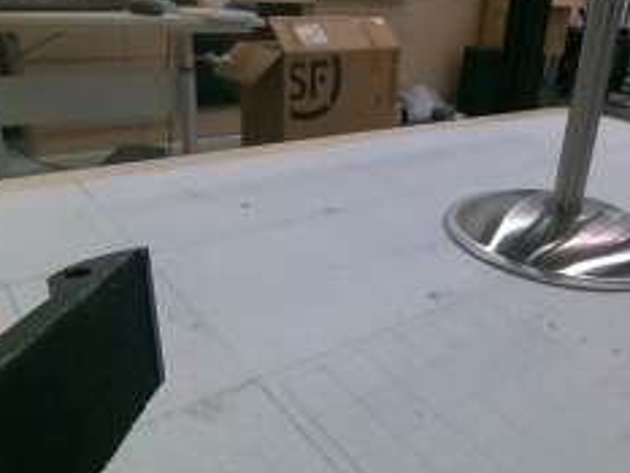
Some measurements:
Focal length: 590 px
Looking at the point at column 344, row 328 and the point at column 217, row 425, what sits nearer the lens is the point at column 217, row 425.
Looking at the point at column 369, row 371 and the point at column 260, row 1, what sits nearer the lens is the point at column 369, row 371.
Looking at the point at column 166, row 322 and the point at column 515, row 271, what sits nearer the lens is the point at column 166, row 322.
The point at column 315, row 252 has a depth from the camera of 13.2 inches.
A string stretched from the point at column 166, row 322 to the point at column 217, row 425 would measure 2.8 inches.
